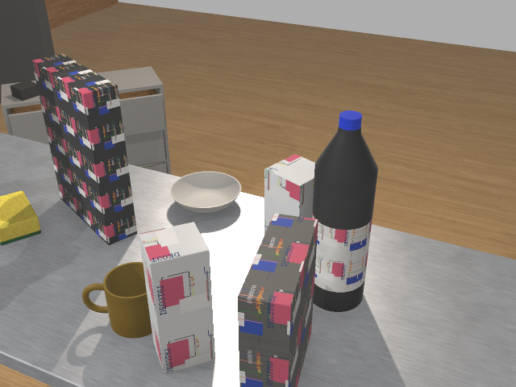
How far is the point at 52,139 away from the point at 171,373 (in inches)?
20.72

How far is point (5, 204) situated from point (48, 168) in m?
0.21

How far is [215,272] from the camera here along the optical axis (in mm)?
994

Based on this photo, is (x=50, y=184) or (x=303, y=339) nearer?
(x=303, y=339)

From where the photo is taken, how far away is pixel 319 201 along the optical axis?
82.9 cm

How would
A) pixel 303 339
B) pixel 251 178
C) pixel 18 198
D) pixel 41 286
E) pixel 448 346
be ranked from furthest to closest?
pixel 251 178 > pixel 18 198 > pixel 41 286 > pixel 448 346 > pixel 303 339

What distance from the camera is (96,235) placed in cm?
108.4

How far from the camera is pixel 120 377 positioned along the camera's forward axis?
0.80 meters

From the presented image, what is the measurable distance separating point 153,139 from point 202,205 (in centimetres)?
109.3

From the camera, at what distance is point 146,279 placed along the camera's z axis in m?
0.78

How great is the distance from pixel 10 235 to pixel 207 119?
269.0 centimetres

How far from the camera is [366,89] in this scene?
13.493 ft

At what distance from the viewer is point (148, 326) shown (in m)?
0.86

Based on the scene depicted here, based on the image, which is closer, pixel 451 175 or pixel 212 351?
pixel 212 351

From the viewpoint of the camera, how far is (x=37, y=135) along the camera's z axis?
198.2 cm

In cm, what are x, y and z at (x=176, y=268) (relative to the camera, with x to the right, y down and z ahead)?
(-10.0, 9.2, 72.3)

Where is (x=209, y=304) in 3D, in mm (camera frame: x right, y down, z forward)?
(-64, 145, 773)

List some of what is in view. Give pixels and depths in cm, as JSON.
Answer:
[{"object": "bowl", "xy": [205, 191], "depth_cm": 120.9}]
